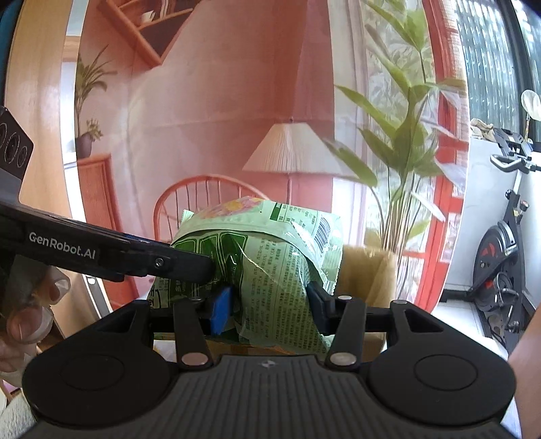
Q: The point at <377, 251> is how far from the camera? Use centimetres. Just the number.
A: 39.8
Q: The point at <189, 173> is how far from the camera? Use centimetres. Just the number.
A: 66.1
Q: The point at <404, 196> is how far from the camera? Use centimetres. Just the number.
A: 58.2
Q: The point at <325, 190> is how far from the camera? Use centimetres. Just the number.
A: 62.2
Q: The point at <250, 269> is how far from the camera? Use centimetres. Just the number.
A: 11.9
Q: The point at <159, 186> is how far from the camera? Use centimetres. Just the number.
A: 68.8
